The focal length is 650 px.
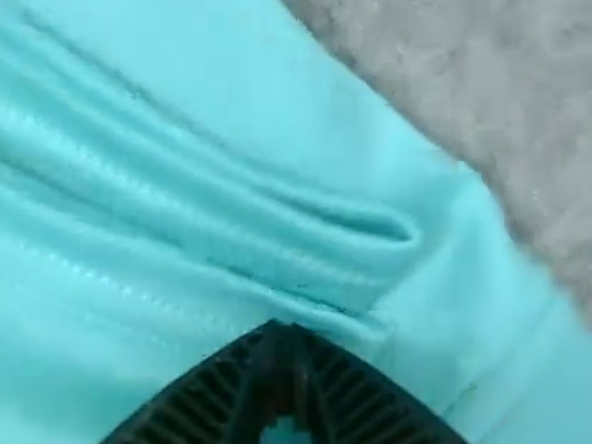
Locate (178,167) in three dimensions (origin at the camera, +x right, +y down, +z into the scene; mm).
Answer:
(-20, -9, 111)

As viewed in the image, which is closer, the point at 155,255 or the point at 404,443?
the point at 404,443

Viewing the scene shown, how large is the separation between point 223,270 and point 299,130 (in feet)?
0.096

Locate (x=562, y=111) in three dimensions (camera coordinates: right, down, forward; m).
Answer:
(0.046, -0.019, 0.113)

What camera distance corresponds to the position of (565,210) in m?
0.118

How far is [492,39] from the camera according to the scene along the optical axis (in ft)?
0.358

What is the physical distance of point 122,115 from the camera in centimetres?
10.9

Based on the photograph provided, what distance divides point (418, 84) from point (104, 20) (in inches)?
2.03

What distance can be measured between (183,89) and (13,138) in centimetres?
2.9

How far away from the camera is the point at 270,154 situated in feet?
0.364

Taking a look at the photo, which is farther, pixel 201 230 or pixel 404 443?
pixel 201 230

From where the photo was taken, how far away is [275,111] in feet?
0.357

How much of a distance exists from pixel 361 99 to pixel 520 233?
0.131ft

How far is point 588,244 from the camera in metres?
0.121

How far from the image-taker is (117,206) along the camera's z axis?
11.5 centimetres

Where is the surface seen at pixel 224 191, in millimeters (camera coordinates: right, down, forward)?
(-12, -5, 112)

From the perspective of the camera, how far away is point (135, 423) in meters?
0.100

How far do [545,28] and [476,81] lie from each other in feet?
0.045

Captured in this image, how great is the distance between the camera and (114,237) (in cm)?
11.8

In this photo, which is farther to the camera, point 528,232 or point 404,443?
point 528,232
